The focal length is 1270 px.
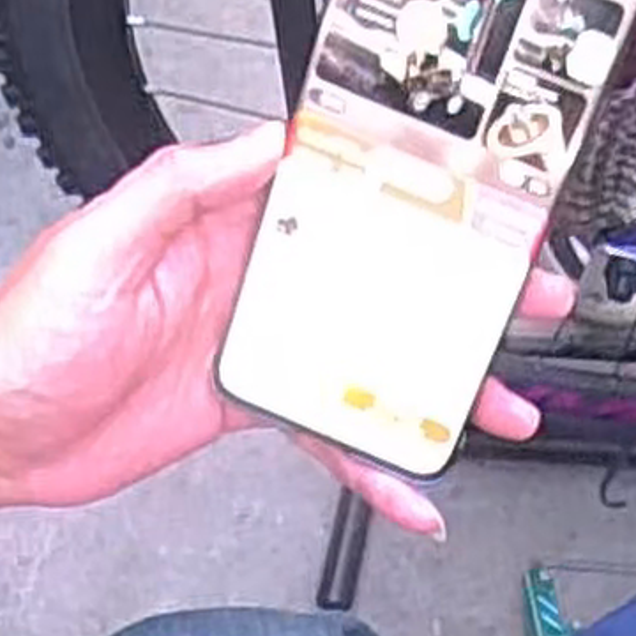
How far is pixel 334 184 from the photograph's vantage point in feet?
1.124

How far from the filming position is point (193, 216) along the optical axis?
34.2 cm

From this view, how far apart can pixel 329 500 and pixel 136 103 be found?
0.320m

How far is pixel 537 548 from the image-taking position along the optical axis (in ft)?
2.853

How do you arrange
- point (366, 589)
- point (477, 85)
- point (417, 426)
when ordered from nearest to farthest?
point (477, 85) → point (417, 426) → point (366, 589)

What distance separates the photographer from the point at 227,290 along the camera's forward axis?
0.368m

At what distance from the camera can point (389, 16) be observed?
0.323m

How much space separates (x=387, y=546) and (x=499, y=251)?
56.3 cm

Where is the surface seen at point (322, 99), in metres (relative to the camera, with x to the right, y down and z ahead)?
(0.001, -0.056, 0.336)

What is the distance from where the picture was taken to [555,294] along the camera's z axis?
34.5 cm

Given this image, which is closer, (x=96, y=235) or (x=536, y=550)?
(x=96, y=235)

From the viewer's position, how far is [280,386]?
370 mm

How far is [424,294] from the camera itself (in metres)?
0.347

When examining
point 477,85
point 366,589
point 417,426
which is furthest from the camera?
point 366,589

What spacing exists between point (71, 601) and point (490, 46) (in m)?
0.645

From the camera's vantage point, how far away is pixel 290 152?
13.54 inches

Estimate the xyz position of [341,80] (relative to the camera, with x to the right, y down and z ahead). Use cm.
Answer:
(0.6, -6.0, 33.2)

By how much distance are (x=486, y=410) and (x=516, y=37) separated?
0.103 meters

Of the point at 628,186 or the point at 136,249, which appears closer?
the point at 136,249

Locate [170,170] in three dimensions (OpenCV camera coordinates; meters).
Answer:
(-0.038, -0.038, 0.336)

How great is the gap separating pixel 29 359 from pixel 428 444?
0.369ft

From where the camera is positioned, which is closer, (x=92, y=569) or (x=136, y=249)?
(x=136, y=249)

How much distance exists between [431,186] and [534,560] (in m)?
0.581
